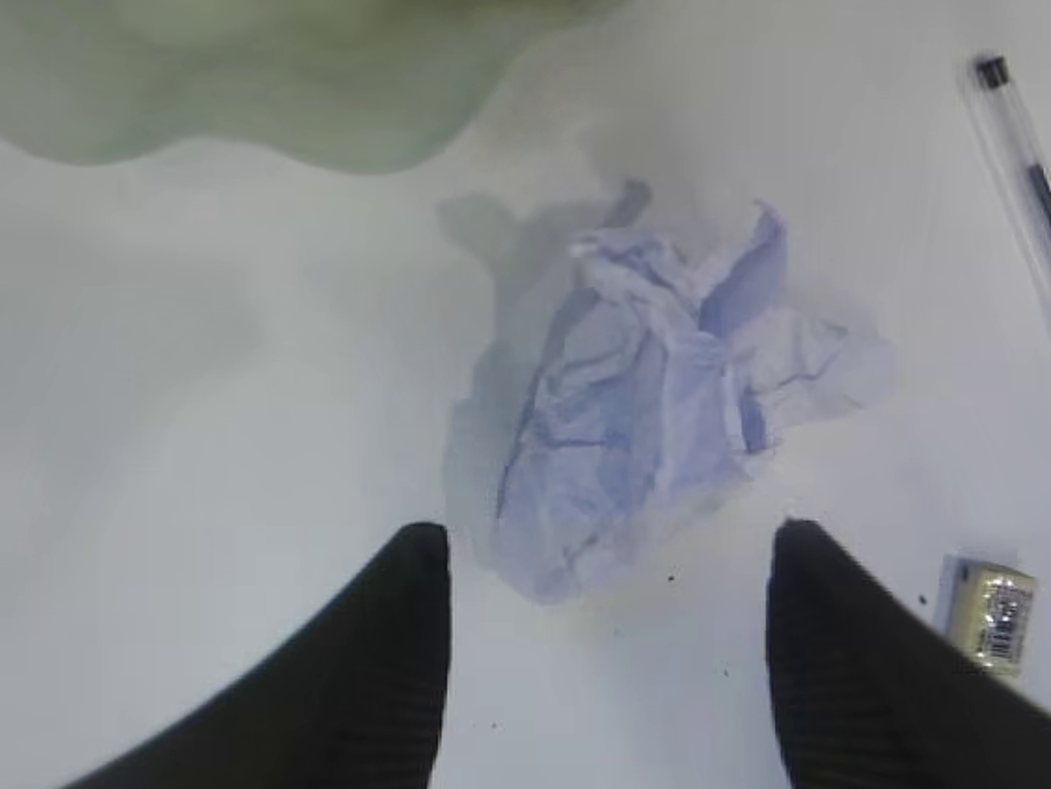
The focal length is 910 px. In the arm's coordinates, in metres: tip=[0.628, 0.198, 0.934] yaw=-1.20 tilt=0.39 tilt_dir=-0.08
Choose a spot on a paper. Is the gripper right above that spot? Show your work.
Paper: pixel (651, 398)
Where the gripper would land: (520, 454)
Error right in the picture ≈ 0.030 m
Error up in the picture ≈ 0.017 m
Picture right, in the arm's axes = (cos(yaw), sin(yaw)) = (cos(-1.20), sin(-1.20)) = (0.362, -0.932)
Picture up, in the arm's axes = (-sin(yaw), cos(yaw)) = (0.932, 0.362)
Move = error right * picture right + error up * picture up = 0.030 * (0.362, -0.932) + 0.017 * (0.932, 0.362) = (0.027, -0.022) m
New position = tip + move = (0.628, 0.198) + (0.027, -0.022) = (0.655, 0.176) m
Length of the move = sqrt(0.027^2 + (-0.022)^2) = 0.035 m
Lined up (within 0.02 m)? 0.035 >= 0.02, so no
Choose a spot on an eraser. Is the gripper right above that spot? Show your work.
Eraser: pixel (986, 614)
Where the gripper would land: (520, 454)
Error right in the picture ≈ 0.151 m
Error up in the picture ≈ -0.056 m
Picture right, in the arm's axes = (cos(yaw), sin(yaw)) = (cos(-1.20), sin(-1.20)) = (0.362, -0.932)
Picture up, in the arm's axes = (-sin(yaw), cos(yaw)) = (0.932, 0.362)
Move = error right * picture right + error up * picture up = 0.151 * (0.362, -0.932) + (-0.056) * (0.932, 0.362) = (0.002, -0.161) m
New position = tip + move = (0.628, 0.198) + (0.002, -0.161) = (0.630, 0.037) m
Length of the move = sqrt(0.002^2 + (-0.161)^2) = 0.161 m
Lined up (within 0.02 m)? 0.161 >= 0.02, so no
